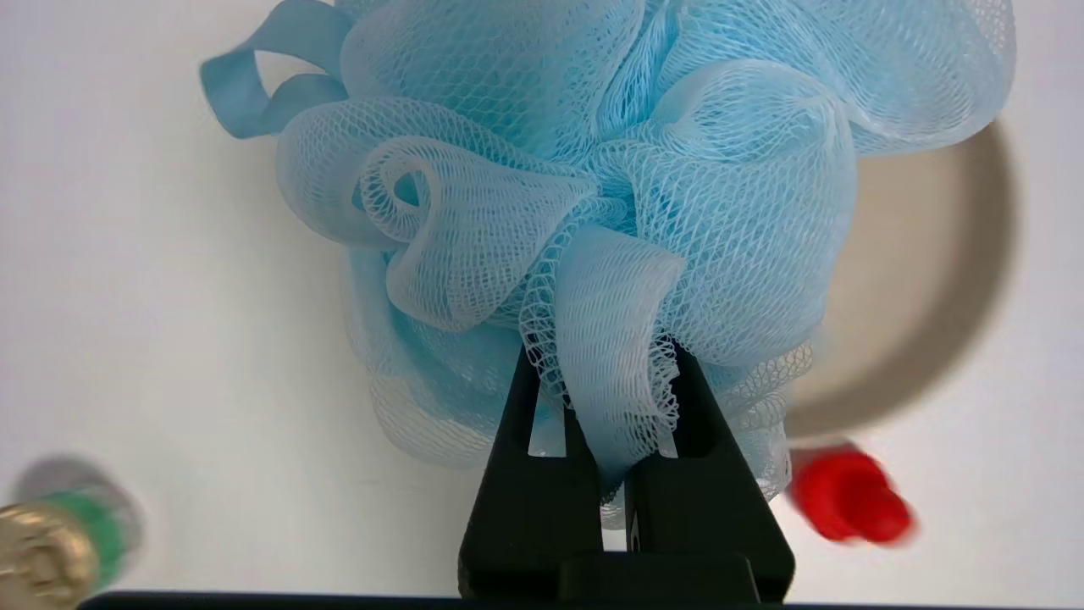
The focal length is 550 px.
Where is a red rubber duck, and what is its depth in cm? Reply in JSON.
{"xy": [851, 496], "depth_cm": 26.5}
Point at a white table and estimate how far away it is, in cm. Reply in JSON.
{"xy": [127, 296], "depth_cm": 31.0}
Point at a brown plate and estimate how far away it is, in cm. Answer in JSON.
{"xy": [932, 280], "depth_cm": 29.0}
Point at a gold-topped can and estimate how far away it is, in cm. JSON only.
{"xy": [51, 551], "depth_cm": 27.7}
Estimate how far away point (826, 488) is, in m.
0.272
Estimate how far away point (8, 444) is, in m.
0.313
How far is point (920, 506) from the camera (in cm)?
29.6
